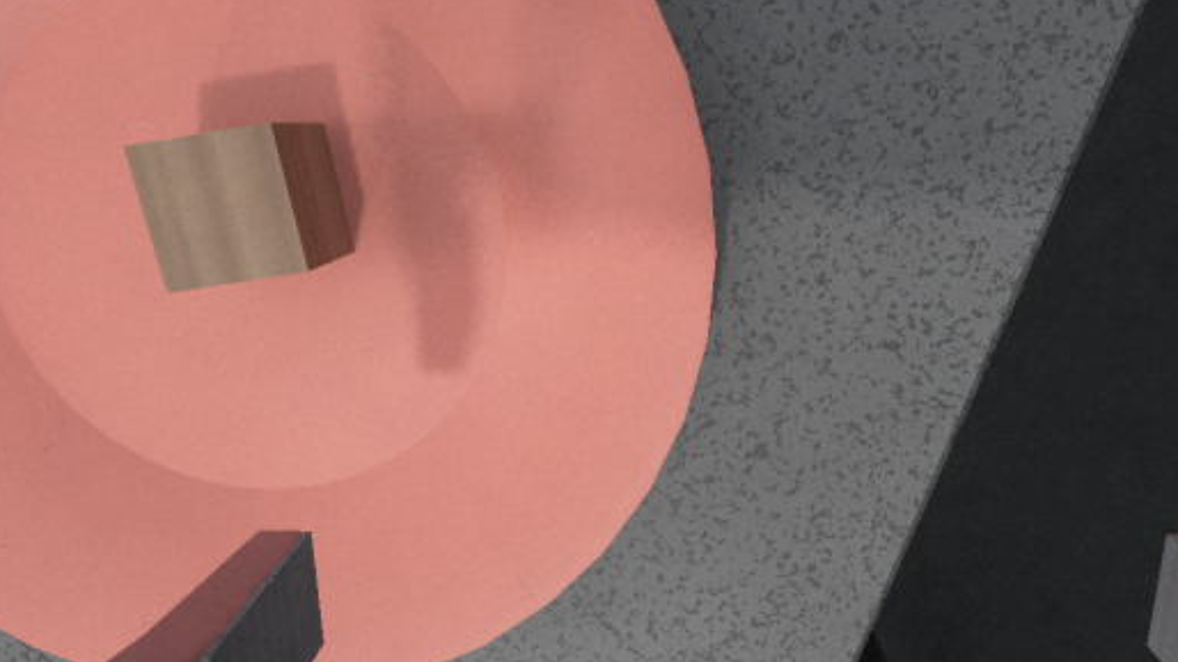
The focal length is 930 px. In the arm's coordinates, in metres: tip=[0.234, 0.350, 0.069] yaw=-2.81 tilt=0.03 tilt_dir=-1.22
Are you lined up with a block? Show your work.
Block: at (241, 202)
Going straight down, the gripper lands at: (713, 434)
Gap right in the image ≈ -0.072 m
Gap up in the image ≈ 0.045 m
Image right, in the arm's axes = (cos(yaw), sin(yaw)) = (cos(-2.81), sin(-2.81)) = (-0.946, -0.326)
Image up, in the arm's axes = (-sin(yaw), cos(yaw)) = (0.326, -0.946)
Move = gap right × image right + gap up × image up = -0.072 × (-0.946, -0.326) + 0.045 × (0.326, -0.946) = (0.083, -0.019) m
Target = tip + move = (0.234, 0.350) + (0.083, -0.019) = (0.317, 0.331) m
Length of the move = √(0.083² + (-0.019)²) = 0.085 m
Lined up (within 0.02 m)? 0.085 ≥ 0.02, so no
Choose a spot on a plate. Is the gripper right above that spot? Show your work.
Plate: at (372, 367)
Going straight down, the gripper lands at: (713, 434)
Gap right in the image ≈ -0.062 m
Gap up in the image ≈ 0.014 m
Image right, in the arm's axes = (cos(yaw), sin(yaw)) = (cos(-2.81), sin(-2.81)) = (-0.946, -0.326)
Image up, in the arm's axes = (-sin(yaw), cos(yaw)) = (0.326, -0.946)
Move = gap right × image right + gap up × image up = -0.062 × (-0.946, -0.326) + 0.014 × (0.326, -0.946) = (0.063, 0.007) m
Target = tip + move = (0.234, 0.350) + (0.063, 0.007) = (0.297, 0.357) m
Length of the move = √(0.063² + 0.007²) = 0.063 m
Lined up (within 0.02 m)? 0.063 ≥ 0.02, so no
